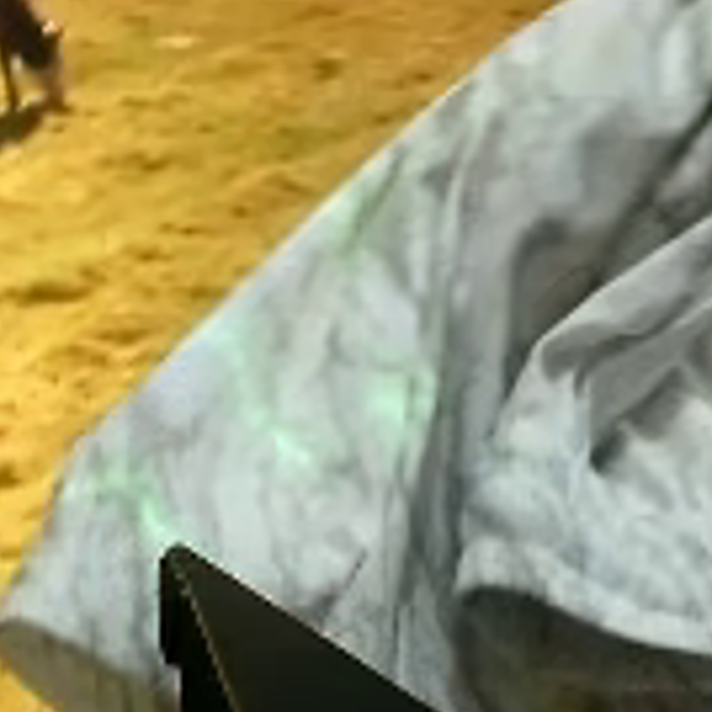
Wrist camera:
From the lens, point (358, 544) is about 33.2 centimetres away.
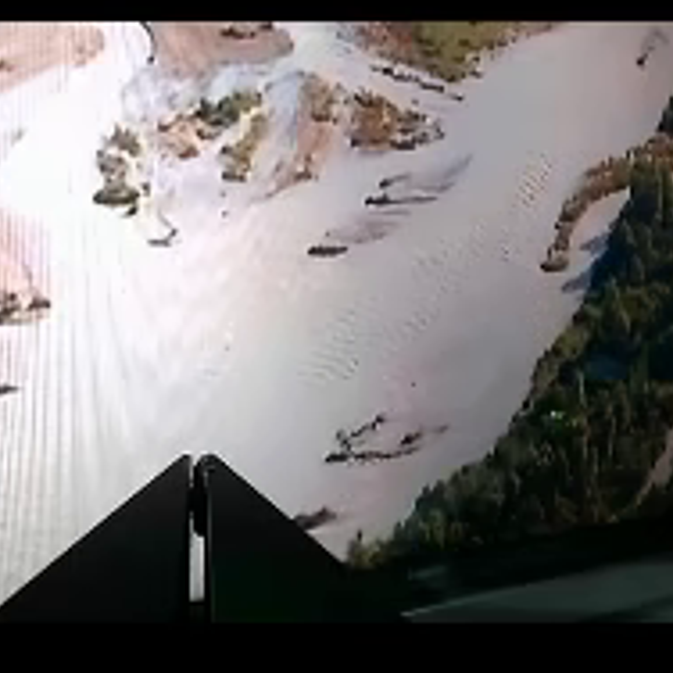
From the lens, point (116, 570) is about 11.0 centimetres away.
